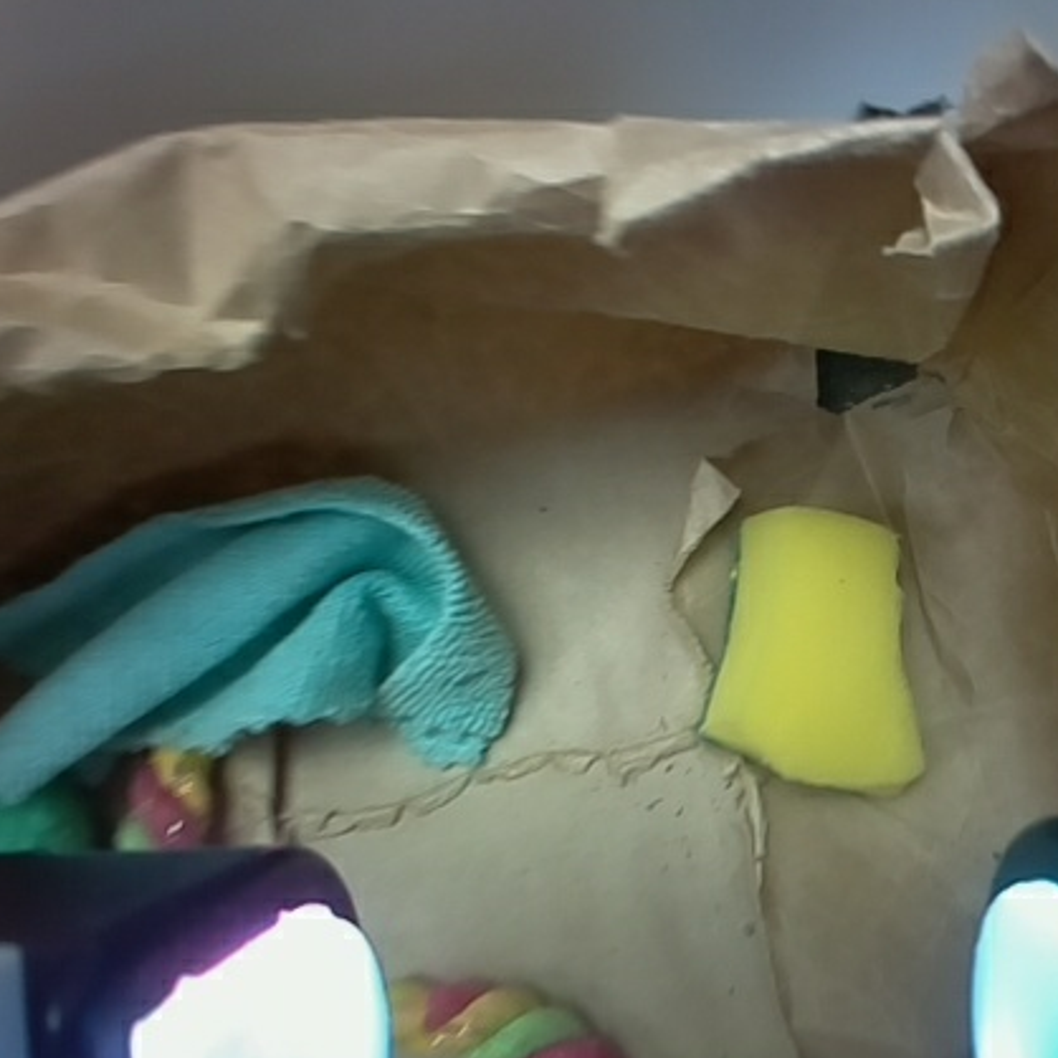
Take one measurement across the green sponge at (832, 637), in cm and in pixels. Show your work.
Actual span ≈ 5.6 cm
Edge pixels: (804, 782), (857, 516)
Span in pixels = √((857 − 804)² + (782 − 516)²) = 271 px
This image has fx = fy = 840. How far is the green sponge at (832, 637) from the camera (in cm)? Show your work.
Distance = focal length × actual span ÷ span in pixels = 840 × 5.6 ÷ 271 = 17.4 cm
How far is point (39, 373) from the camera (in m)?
0.10
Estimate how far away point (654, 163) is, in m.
0.09
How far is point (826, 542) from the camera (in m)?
0.17
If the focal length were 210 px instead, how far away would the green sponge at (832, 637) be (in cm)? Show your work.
Distance = focal length × actual span ÷ span in pixels = 210 × 5.6 ÷ 271 = 4.3 cm
